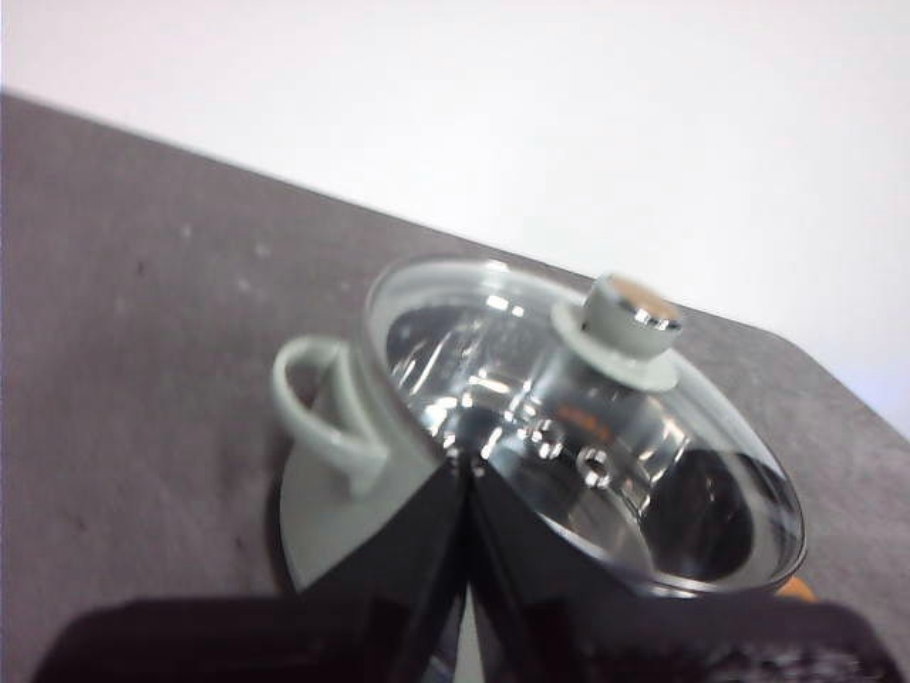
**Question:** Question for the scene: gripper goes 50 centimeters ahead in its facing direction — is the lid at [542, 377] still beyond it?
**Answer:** no

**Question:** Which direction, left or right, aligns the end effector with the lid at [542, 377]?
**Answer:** I'm going with right.

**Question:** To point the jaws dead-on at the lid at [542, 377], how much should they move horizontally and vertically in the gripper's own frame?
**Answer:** Move 5.0 centimeters to the right and 9.8 centimeters down.

